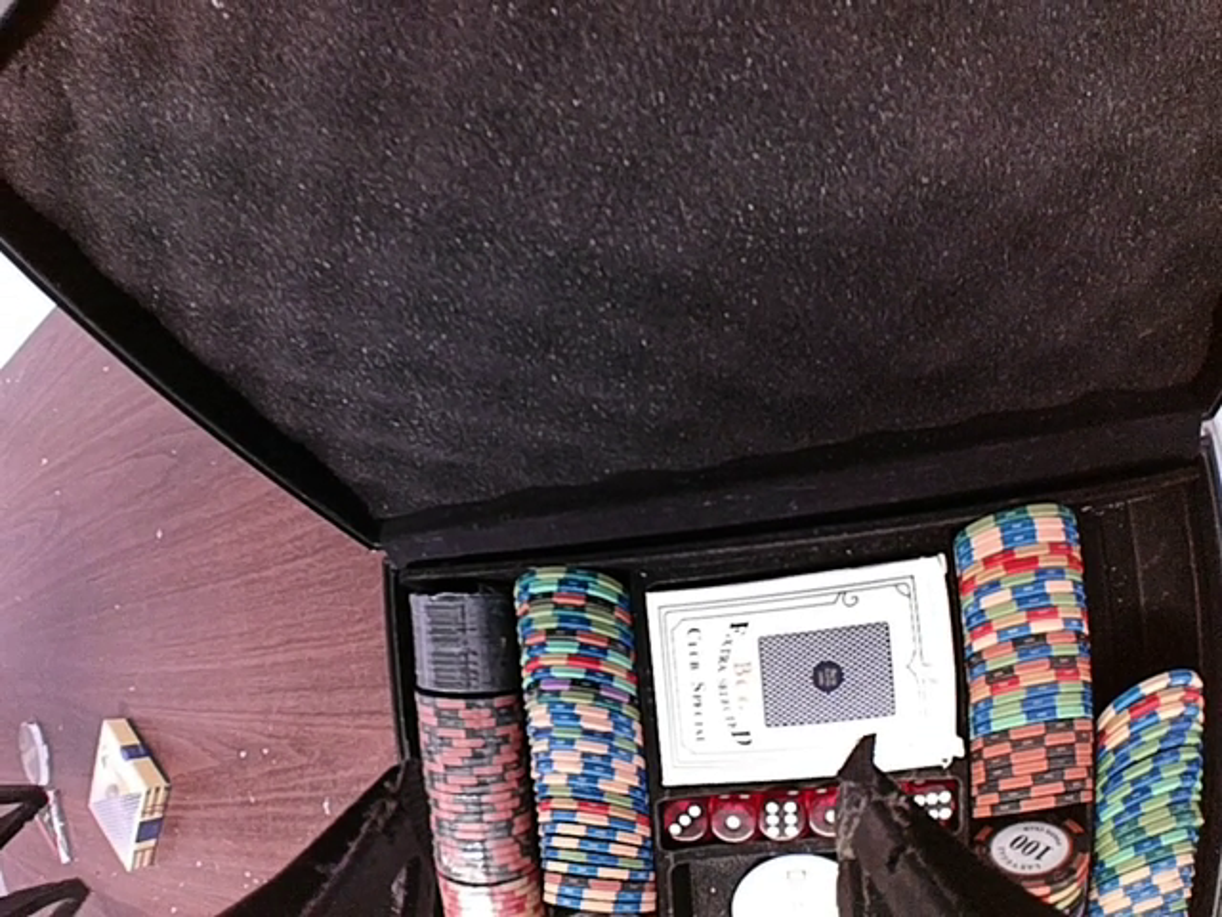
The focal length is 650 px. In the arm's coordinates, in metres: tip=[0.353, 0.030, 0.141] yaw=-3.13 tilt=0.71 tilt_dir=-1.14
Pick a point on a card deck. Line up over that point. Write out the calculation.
Card deck: at (802, 669)
Spot straight below the gripper: (741, 704)
Gap right in the picture ≈ 0.019 m
Gap up in the picture ≈ 0.011 m
Picture right, in the arm's axes = (cos(yaw), sin(yaw)) = (cos(-3.13), sin(-3.13)) = (-1.000, -0.012)
Picture up, in the arm's axes = (-sin(yaw), cos(yaw)) = (0.012, -1.000)
Move = gap right × picture right + gap up × picture up = 0.019 × (-1.000, -0.012) + 0.011 × (0.012, -1.000) = (-0.019, -0.011) m
Goal = tip + move = (0.353, 0.030) + (-0.019, -0.011) = (0.334, 0.019) m
Distance to move = √((-0.019)² + (-0.011)²) = 0.022 m
Already lined up (within 0.02 m)? 0.022 ≥ 0.02, so no
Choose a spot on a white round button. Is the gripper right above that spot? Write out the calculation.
White round button: at (793, 889)
Spot straight below the gripper: (741, 704)
Gap right in the picture ≈ 0.015 m
Gap up in the picture ≈ -0.073 m
Picture right, in the arm's axes = (cos(yaw), sin(yaw)) = (cos(-3.13), sin(-3.13)) = (-1.000, -0.012)
Picture up, in the arm's axes = (-sin(yaw), cos(yaw)) = (0.012, -1.000)
Move = gap right × picture right + gap up × picture up = 0.015 × (-1.000, -0.012) + (-0.073) × (0.012, -1.000) = (-0.016, 0.073) m
Goal = tip + move = (0.353, 0.030) + (-0.016, 0.073) = (0.337, 0.103) m
Distance to move = √((-0.016)² + 0.073²) = 0.075 m
Lined up (within 0.02 m)? 0.075 ≥ 0.02, so no
